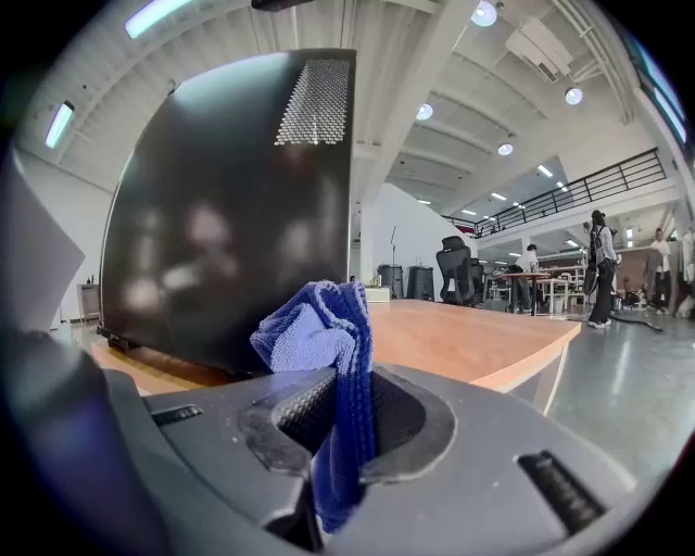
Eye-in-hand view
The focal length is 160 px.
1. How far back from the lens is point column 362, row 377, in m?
0.09 meters
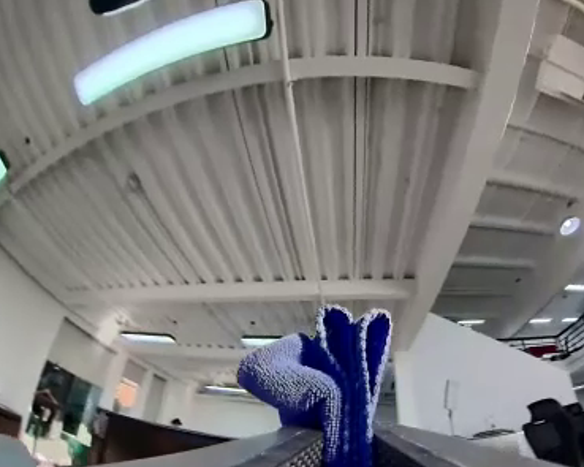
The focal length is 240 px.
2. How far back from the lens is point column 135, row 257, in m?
2.76 meters
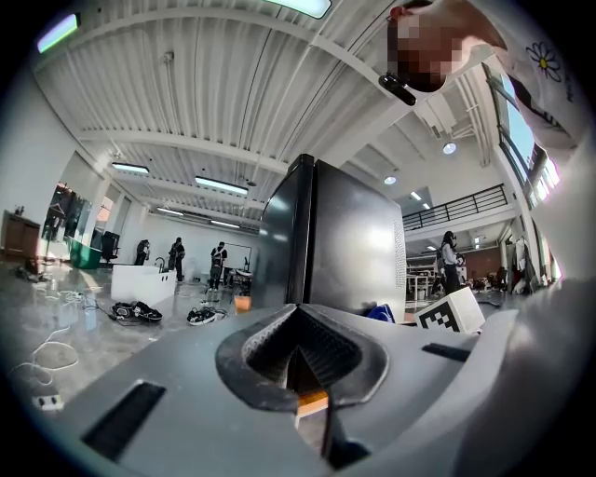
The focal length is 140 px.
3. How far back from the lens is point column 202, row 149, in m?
1.93 meters
